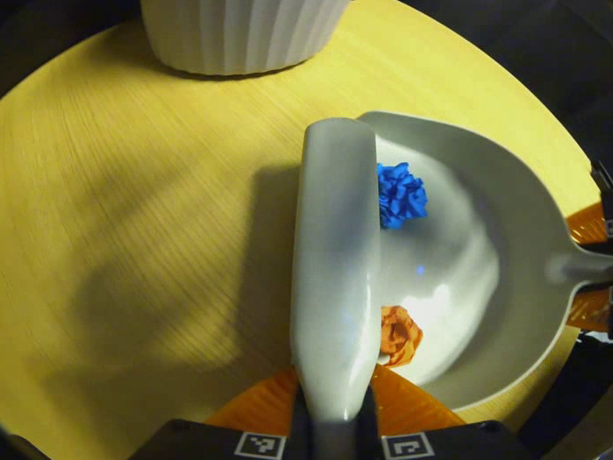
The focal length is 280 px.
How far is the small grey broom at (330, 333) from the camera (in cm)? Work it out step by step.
Physical span ≈ 3.2 cm
Edges: (290, 333), (374, 334)
Span in pixels = √((374 - 290)² + (334 - 333)²) = 84 px
Distance from the camera = focal length × physical span / span in pixels = 280 × 3.2 / 84 = 10.7 cm
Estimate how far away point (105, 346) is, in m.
0.133
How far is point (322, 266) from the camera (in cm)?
10.8
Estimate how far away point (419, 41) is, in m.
0.270
